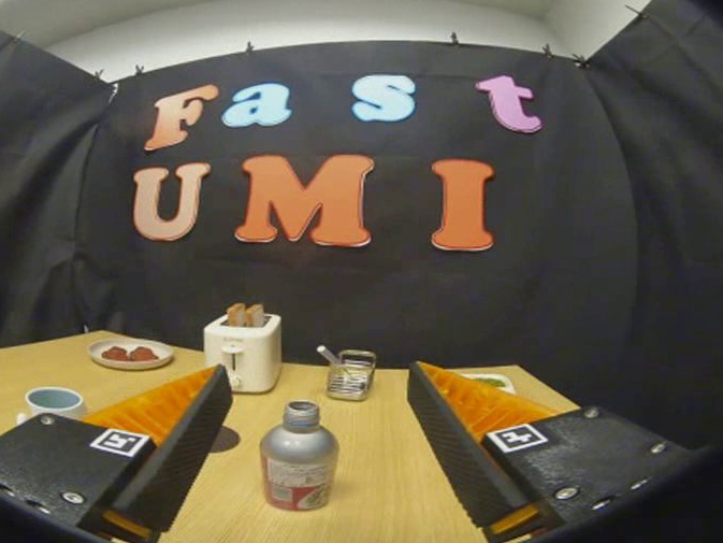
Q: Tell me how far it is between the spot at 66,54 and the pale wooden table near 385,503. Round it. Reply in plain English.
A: Roughly 256 centimetres.
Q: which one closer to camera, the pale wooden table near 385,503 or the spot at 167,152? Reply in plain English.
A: It looks like the pale wooden table near 385,503 is nearer.
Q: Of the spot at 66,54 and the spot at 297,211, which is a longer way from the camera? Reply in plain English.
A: The spot at 66,54.
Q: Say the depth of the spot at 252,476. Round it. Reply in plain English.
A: Estimated at 36 centimetres.
